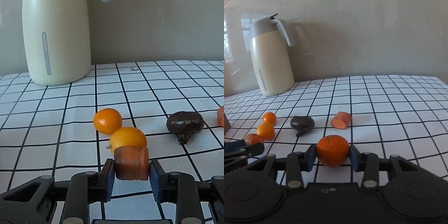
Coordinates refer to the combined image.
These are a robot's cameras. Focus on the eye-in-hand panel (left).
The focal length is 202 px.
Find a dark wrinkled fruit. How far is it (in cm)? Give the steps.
Position in the image: (183, 122)
Opposite edges: (172, 133), (197, 113)
Size in pixels = sqrt((197 - 172)**2 + (133 - 113)**2) = 32 px
Real size ~ 3.7 cm
Depth = focal length * real size / size in pixels = 202 * 3.7 / 32 = 23.4 cm
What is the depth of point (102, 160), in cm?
20.4
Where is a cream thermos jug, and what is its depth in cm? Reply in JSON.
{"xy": [55, 37], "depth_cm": 30.9}
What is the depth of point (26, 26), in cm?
30.2
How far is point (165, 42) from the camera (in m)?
0.478
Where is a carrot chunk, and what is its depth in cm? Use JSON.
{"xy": [131, 163], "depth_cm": 14.0}
